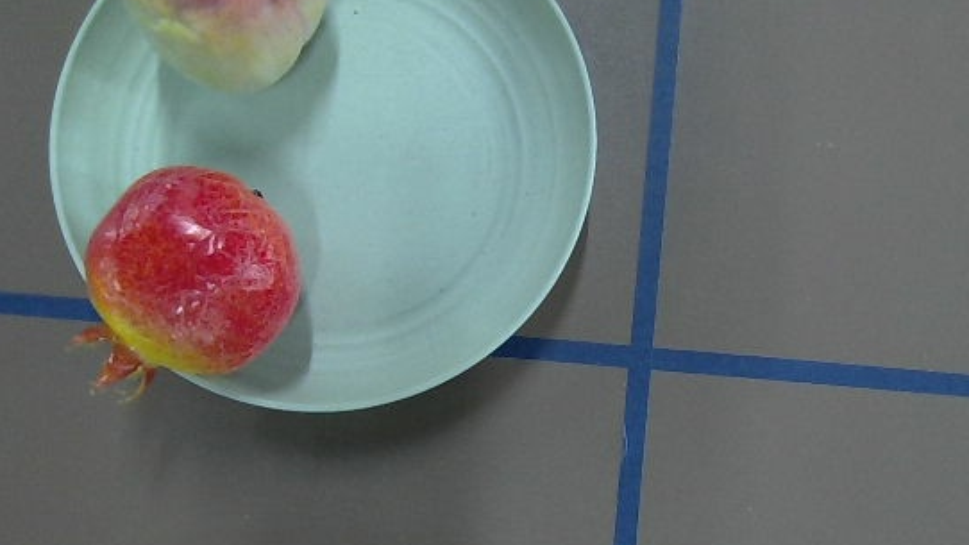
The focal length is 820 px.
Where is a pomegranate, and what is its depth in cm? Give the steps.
Pixel: (192, 258)
Edges: (90, 297), (292, 245)
Apparent size = √((292 - 90)² + (297 - 245)²) = 209 px
Actual size ≈ 7.5 cm
Depth = focal length · actual size / apparent size = 820 · 7.5 / 209 = 29.4 cm
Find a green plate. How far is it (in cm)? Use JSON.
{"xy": [422, 149], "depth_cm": 37.4}
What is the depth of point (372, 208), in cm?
37.3
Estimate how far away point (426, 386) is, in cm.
34.7
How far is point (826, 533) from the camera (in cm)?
37.2
